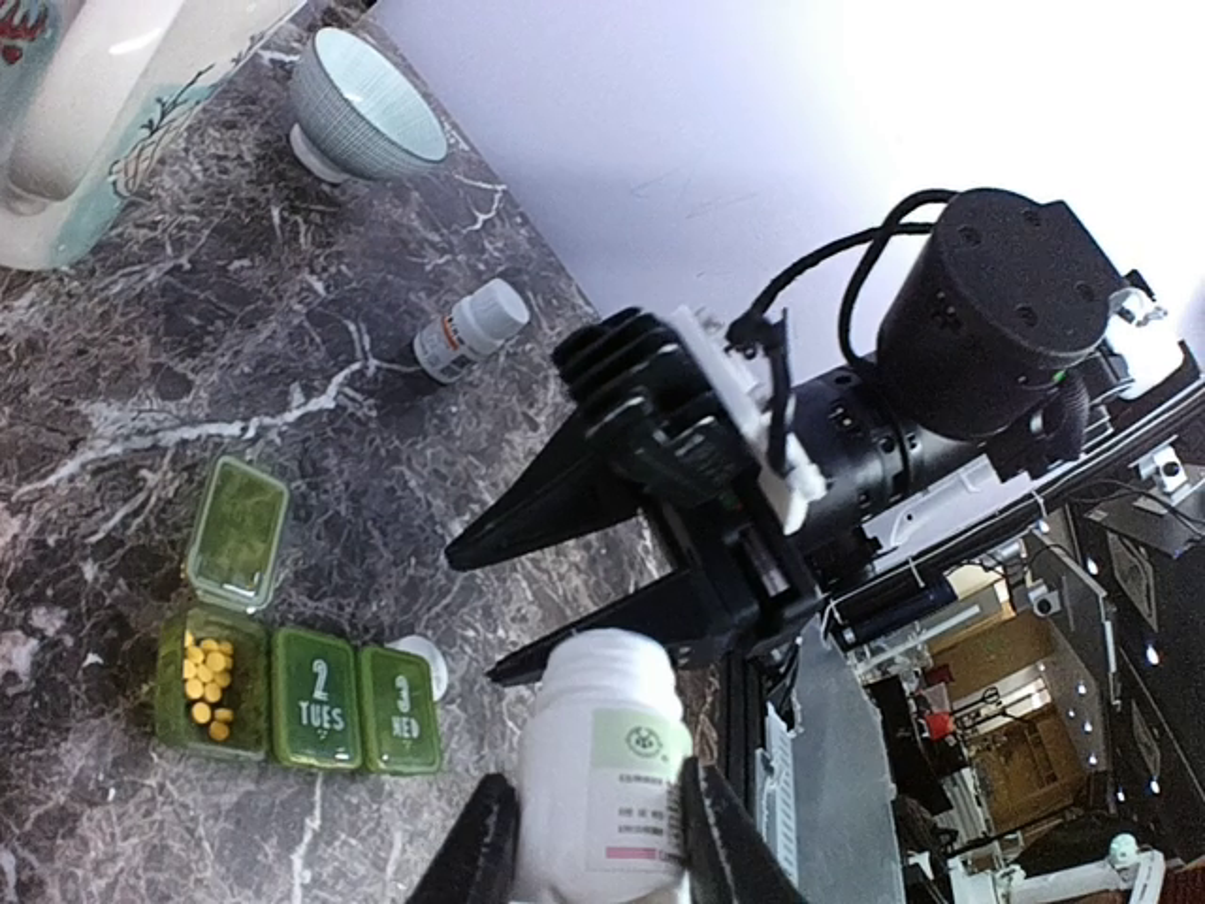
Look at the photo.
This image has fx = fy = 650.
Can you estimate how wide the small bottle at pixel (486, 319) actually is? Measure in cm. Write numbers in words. Three centimetres
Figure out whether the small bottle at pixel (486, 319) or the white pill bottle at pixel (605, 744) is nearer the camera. The white pill bottle
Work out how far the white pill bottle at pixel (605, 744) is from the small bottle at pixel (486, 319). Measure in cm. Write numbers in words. Twenty-six centimetres
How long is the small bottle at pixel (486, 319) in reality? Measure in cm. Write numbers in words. Six centimetres
